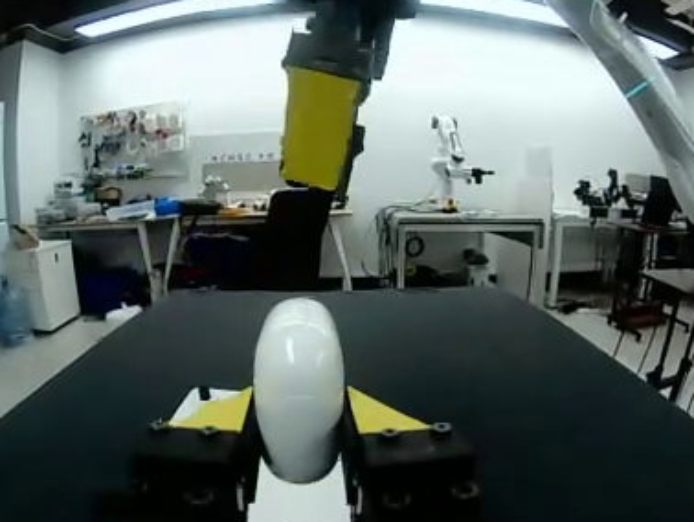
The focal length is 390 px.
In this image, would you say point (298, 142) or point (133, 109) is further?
point (133, 109)

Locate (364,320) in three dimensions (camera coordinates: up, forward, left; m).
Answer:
(-0.091, 0.586, -0.027)

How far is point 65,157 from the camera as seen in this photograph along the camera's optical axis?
9.655 ft

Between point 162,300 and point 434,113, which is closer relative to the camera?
point 162,300

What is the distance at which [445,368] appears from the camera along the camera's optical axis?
433 millimetres

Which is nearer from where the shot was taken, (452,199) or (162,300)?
(162,300)

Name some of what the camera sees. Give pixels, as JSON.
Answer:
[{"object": "case", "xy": [298, 386]}]

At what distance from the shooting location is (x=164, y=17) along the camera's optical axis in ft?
7.995

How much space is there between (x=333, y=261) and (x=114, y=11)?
9.462ft

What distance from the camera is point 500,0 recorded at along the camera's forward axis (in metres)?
2.315

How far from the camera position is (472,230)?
2.267 meters

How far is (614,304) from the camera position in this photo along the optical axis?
93.52 inches

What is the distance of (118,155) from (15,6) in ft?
6.558

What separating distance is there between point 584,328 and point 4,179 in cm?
483.0

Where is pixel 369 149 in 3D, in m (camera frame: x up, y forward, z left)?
(0.883, 3.006, -0.193)

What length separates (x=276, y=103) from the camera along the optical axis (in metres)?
2.945

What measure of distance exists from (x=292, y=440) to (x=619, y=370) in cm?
46.9

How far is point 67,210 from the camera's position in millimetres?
2579
